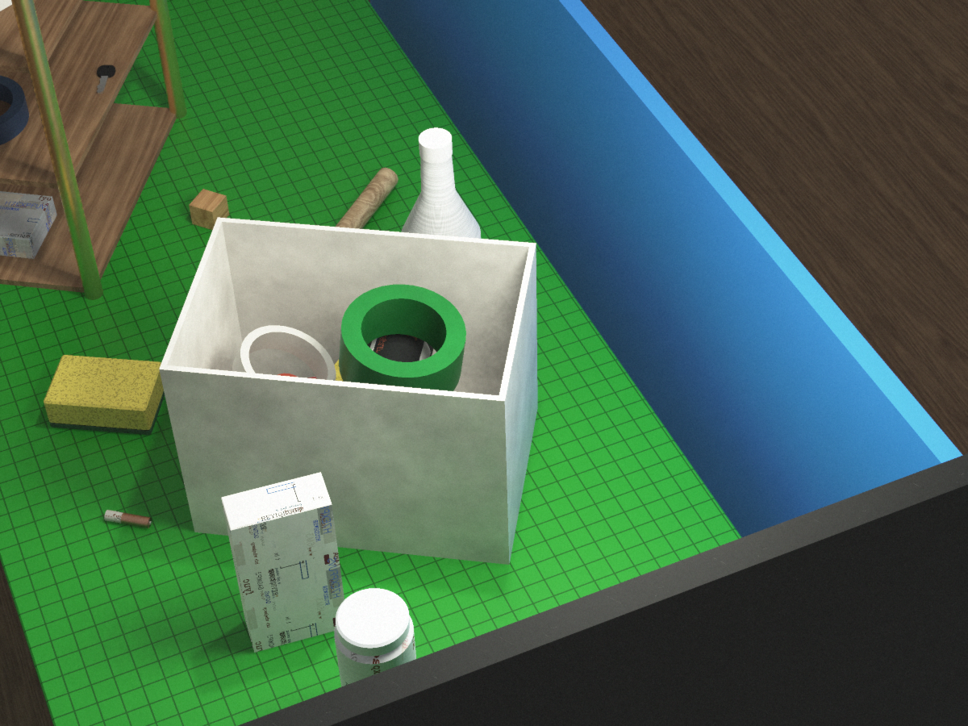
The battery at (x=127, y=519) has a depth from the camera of 1.7 m.
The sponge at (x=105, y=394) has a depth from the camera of 1.8 m.
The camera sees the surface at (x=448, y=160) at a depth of 1.7 m.
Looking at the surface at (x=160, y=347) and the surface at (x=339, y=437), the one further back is the surface at (x=160, y=347).
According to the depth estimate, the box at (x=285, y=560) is 1.6 m from the camera.
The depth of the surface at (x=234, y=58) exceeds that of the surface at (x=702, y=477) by 0.3 m.
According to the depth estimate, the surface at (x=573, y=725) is 1.1 m from the camera.
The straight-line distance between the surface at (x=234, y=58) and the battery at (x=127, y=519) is 0.7 m.
